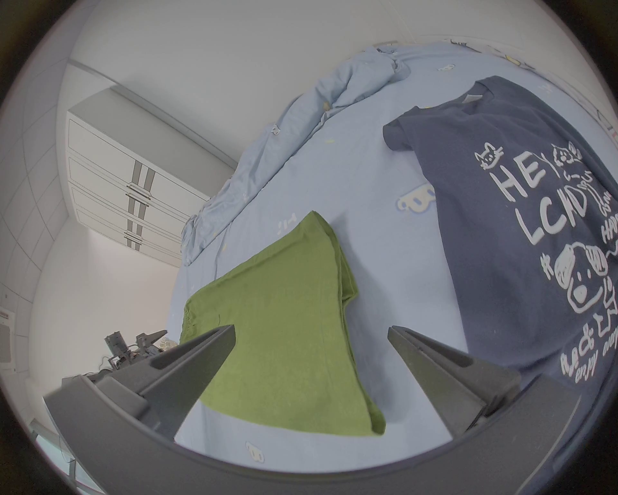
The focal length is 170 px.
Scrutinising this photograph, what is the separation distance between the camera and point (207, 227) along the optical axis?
0.69 meters

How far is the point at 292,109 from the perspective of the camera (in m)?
0.45

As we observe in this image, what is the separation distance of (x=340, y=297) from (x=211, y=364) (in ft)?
0.36

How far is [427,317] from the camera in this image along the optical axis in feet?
0.39

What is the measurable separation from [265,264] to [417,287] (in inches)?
8.33

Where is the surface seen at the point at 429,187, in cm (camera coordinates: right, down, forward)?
(13.8, -7.0, 16.1)

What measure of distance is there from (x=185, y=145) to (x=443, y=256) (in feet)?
5.62

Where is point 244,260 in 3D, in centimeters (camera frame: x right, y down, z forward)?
(-15.0, 2.9, 37.4)

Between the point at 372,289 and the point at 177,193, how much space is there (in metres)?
1.45

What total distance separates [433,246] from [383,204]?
0.266ft

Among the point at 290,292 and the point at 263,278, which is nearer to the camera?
the point at 290,292

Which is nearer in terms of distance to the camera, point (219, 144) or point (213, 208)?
point (213, 208)

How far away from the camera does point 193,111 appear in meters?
0.93

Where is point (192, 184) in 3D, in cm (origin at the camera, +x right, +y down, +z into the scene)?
(-85.1, -45.9, 102.5)

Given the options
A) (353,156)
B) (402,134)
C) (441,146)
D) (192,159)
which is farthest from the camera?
(192,159)

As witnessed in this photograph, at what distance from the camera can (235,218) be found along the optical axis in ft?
1.86

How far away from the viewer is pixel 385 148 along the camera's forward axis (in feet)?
0.74

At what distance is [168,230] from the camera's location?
1348mm

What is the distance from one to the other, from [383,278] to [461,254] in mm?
77

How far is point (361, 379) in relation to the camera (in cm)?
13.1

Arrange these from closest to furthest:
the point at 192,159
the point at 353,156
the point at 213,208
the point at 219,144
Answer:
the point at 353,156, the point at 213,208, the point at 192,159, the point at 219,144

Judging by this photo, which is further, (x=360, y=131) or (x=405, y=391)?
(x=360, y=131)

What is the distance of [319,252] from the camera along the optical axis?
0.661 feet
